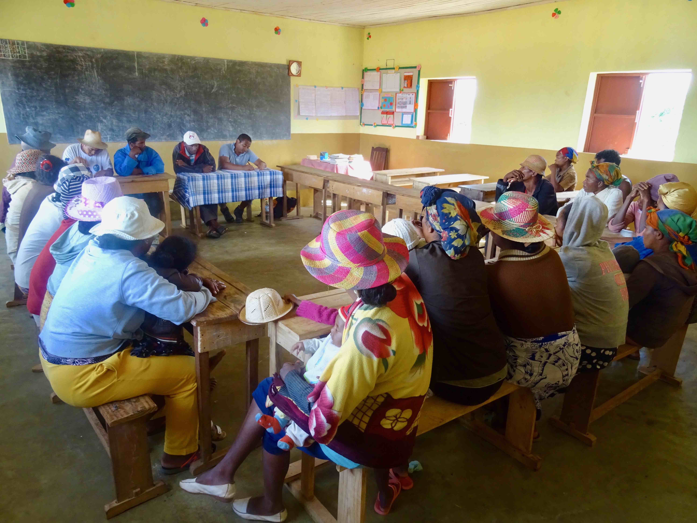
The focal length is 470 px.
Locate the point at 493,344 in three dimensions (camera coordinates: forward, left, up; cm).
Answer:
(167, -52, -30)

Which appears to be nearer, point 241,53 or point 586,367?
point 586,367

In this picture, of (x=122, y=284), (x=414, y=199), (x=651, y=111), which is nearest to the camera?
(x=122, y=284)

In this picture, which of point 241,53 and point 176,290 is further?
point 241,53

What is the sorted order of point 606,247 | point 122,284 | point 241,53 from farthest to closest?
point 241,53
point 606,247
point 122,284

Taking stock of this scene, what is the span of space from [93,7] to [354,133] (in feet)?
14.7

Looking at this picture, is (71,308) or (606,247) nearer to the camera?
(71,308)

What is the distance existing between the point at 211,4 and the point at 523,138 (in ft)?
15.3

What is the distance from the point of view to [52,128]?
5820 mm

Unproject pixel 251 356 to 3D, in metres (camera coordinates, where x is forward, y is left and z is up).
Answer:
(2.00, 0.42, -0.40)

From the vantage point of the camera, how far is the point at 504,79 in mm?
6477

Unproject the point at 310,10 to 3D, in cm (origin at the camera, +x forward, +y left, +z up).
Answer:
(671, 55, 360)

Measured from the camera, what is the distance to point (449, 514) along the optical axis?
5.88 feet

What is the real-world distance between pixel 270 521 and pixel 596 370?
154 centimetres

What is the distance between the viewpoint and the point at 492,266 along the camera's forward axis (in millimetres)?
1825

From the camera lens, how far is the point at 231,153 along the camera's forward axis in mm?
6059

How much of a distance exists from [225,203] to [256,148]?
6.34 feet

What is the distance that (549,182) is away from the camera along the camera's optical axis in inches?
167

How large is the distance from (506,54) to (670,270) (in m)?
5.10

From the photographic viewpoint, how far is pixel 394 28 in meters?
7.80

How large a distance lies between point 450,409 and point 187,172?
4.75m

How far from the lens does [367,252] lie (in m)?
1.22

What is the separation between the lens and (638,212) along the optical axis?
12.1 ft
